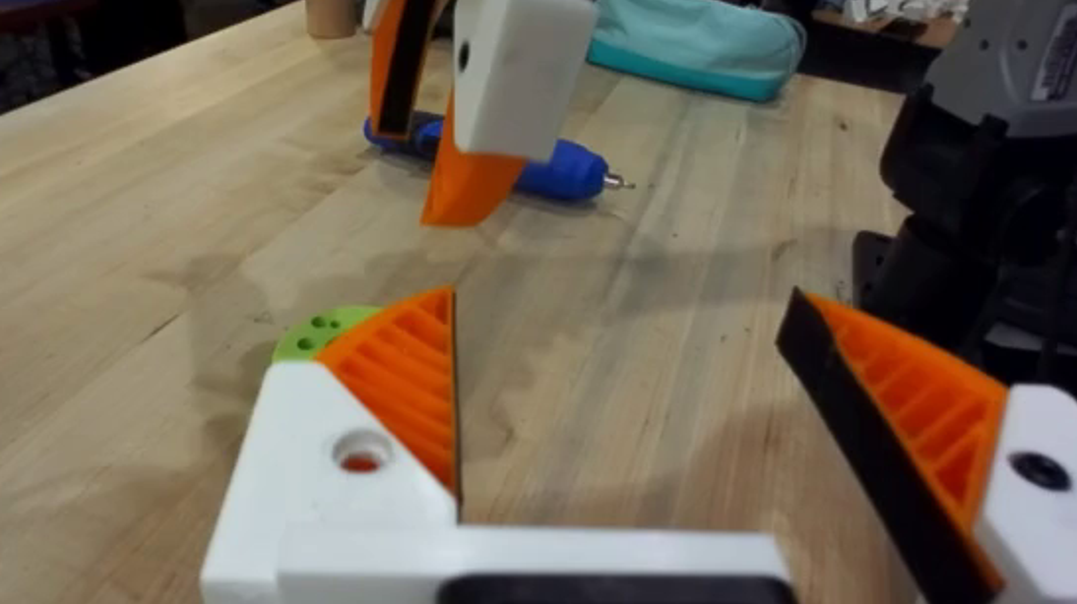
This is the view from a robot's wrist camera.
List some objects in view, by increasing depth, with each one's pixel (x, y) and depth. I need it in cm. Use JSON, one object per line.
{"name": "green plastic object", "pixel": [304, 341], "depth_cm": 39.0}
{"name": "blue electric screwdriver", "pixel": [573, 172], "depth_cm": 55.4}

